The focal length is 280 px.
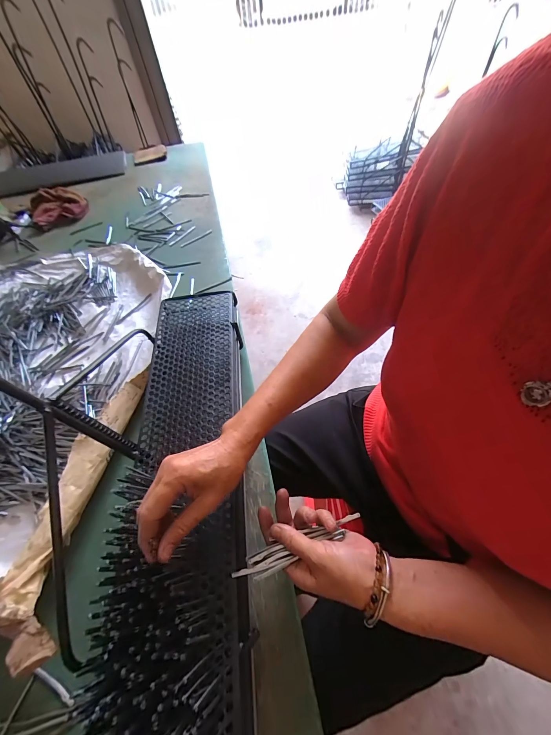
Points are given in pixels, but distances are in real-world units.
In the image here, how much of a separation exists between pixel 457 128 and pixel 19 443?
2.311 feet

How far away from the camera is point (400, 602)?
249 millimetres

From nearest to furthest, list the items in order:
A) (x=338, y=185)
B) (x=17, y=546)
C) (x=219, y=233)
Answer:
(x=17, y=546) → (x=219, y=233) → (x=338, y=185)

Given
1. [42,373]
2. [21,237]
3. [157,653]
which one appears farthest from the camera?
[21,237]

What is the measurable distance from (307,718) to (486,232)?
0.502 meters

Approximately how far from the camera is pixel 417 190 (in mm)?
214

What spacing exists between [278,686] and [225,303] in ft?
1.776

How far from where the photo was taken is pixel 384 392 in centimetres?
34.9

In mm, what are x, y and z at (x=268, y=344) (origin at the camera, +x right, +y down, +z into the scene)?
(-34, -115, 1373)

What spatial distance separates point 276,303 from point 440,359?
1.336m

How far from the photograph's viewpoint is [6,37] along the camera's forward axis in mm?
1167

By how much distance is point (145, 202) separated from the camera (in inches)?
38.64

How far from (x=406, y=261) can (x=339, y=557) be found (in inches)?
11.08

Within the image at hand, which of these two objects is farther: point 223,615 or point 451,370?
point 223,615

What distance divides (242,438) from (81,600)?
0.334m

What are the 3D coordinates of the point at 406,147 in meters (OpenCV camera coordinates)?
(0.849, -1.420, 1.809)

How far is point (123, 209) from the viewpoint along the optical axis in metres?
0.984

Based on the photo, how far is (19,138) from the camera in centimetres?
146.3

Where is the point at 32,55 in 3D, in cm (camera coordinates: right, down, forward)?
(-103.9, -133.3, 119.8)

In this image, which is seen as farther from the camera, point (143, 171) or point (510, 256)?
point (143, 171)

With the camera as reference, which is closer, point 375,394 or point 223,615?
point 223,615

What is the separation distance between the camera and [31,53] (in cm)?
119.5

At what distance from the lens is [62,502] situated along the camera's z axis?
39.2 cm
